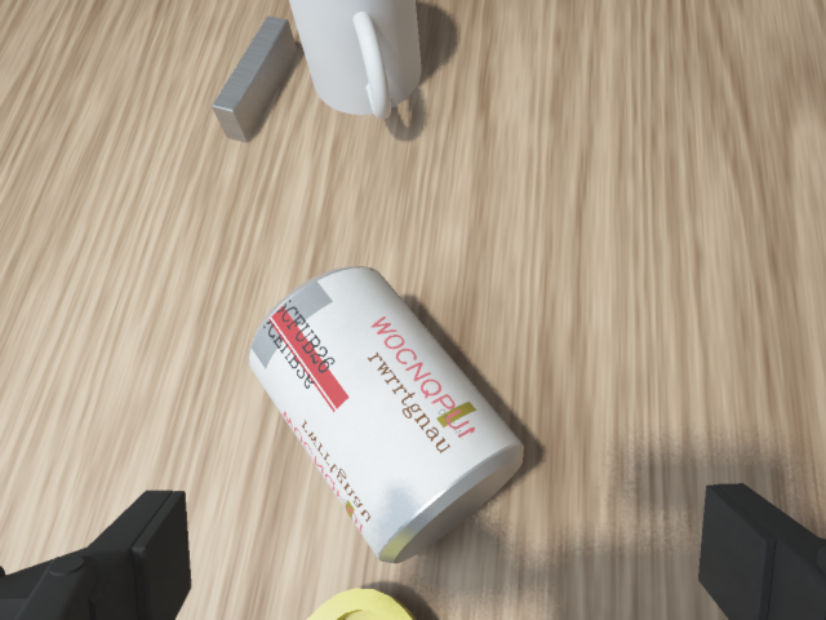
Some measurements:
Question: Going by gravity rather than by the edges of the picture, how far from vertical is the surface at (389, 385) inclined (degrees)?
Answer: 83

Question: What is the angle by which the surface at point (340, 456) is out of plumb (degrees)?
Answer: 44

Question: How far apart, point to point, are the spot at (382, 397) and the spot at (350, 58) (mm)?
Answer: 211

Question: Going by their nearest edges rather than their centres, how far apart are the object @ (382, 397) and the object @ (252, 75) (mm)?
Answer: 146

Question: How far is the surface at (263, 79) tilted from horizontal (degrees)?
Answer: 90

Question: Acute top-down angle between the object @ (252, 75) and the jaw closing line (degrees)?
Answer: 69

